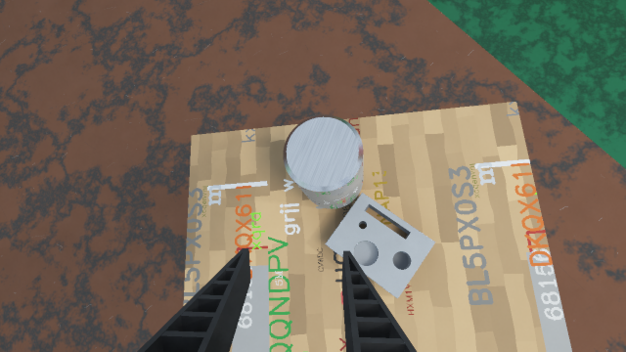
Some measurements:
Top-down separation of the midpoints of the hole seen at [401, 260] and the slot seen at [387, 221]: 4 centimeters
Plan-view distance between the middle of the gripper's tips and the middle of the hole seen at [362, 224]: 5 centimeters
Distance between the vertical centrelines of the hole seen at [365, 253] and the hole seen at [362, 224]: 3 centimeters
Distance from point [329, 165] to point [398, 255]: 15 centimeters
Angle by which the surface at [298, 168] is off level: 0 degrees
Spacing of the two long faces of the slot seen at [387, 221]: 1 centimeter
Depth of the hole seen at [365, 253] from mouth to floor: 1 centimeter
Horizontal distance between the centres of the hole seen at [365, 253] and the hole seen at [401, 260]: 4 centimeters
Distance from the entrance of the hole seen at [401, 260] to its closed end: 2 centimeters
